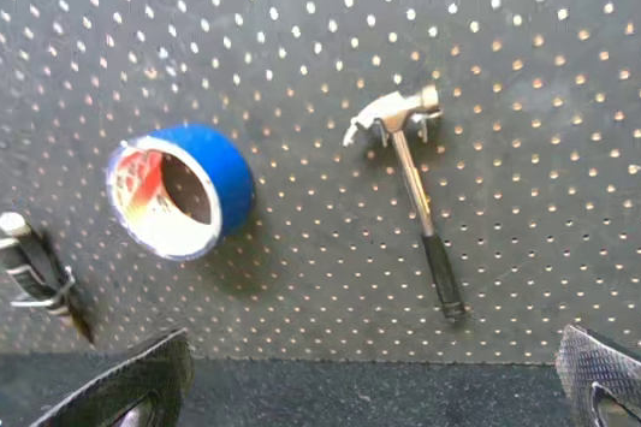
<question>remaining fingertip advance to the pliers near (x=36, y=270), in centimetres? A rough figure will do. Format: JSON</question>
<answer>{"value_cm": 21}</answer>
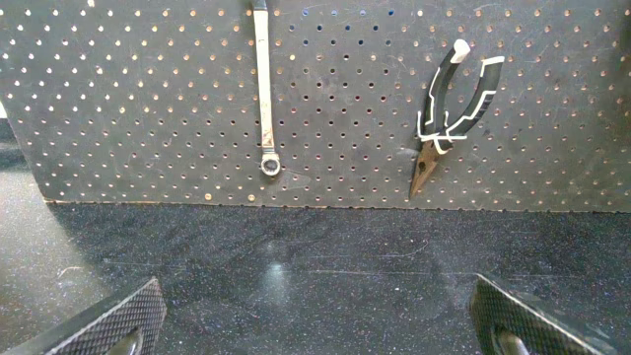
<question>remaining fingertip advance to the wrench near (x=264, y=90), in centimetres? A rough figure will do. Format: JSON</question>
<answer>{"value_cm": 25}</answer>
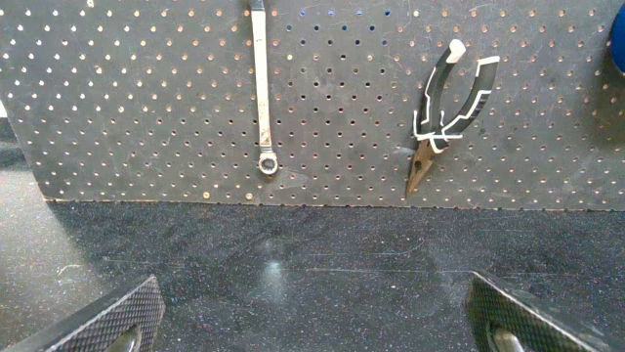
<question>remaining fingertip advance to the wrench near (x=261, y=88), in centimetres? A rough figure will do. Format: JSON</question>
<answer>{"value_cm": 25}</answer>
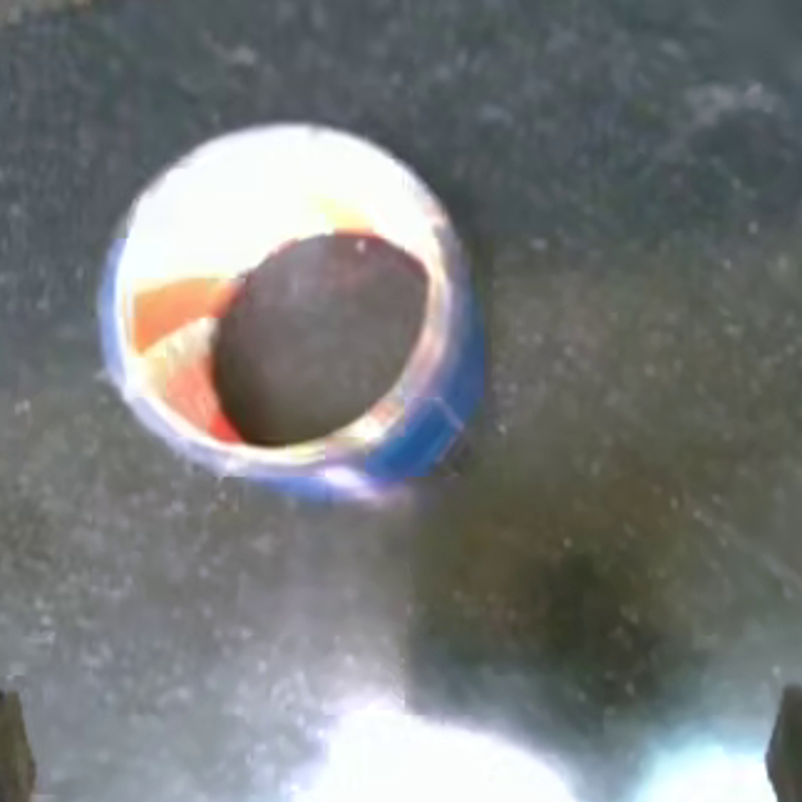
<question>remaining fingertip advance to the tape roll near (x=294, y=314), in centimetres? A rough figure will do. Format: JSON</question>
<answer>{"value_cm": 16}</answer>
